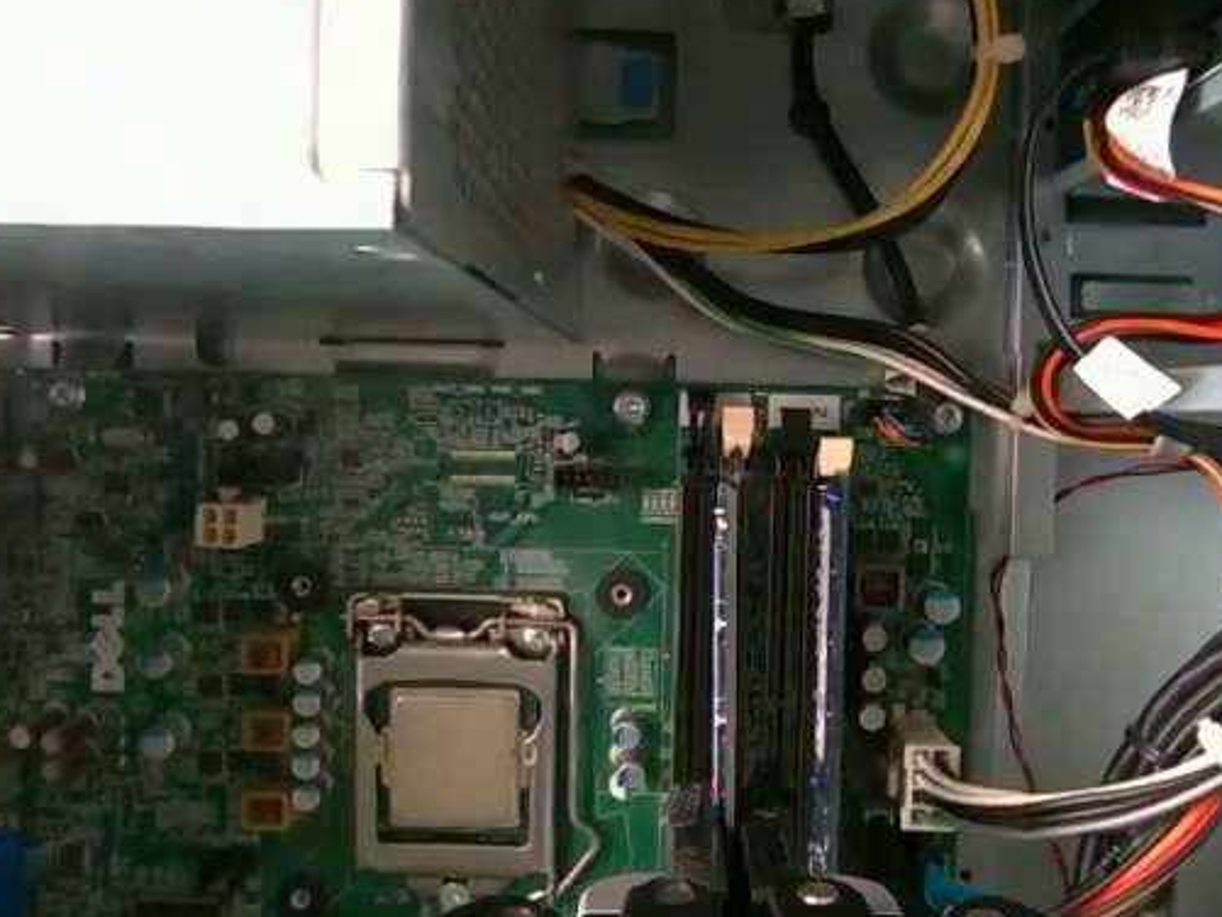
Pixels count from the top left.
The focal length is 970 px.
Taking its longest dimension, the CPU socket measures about 2.6 inches.
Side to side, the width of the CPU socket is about 1.8 inches.
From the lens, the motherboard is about 8.9 inches away.
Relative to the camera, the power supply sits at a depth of 3.2 inches.
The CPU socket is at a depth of 8.7 inches.
